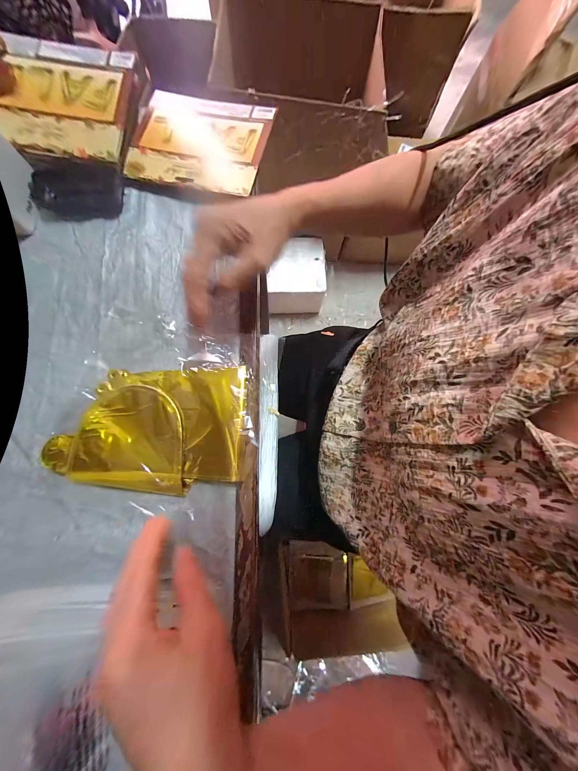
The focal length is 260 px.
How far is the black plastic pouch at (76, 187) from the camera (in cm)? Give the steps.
Endpoints: (30, 188), (123, 195)
True size ≈ 12.9 cm
Size in pixels = sqrt((123 - 30)^2 + (195 - 188)^2) = 93 px
Distance = focal length * true size / size in pixels = 260 * 12.9 / 93 = 36.1 cm
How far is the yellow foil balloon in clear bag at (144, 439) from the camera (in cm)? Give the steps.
Endpoints: (40, 452), (242, 452)
True size ≈ 23.2 cm
Size in pixels = 242 - 40 = 202 px
Distance = focal length * true size / size in pixels = 260 * 23.2 / 202 = 29.9 cm
